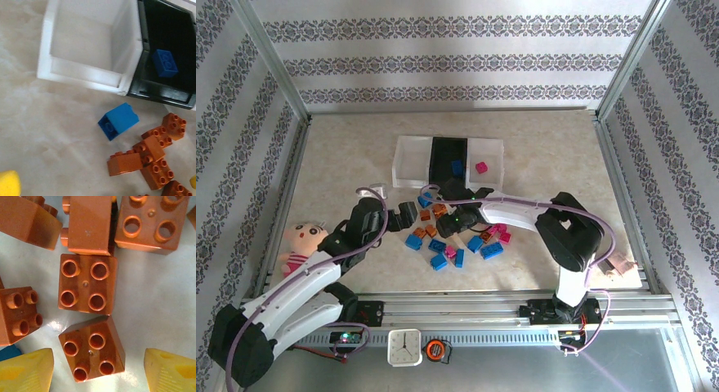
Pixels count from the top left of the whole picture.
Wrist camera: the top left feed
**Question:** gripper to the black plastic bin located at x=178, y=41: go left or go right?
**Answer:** right

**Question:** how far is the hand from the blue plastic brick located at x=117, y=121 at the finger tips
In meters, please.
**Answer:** 0.143

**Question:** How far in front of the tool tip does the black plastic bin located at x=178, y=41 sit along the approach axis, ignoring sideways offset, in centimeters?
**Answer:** 30.4

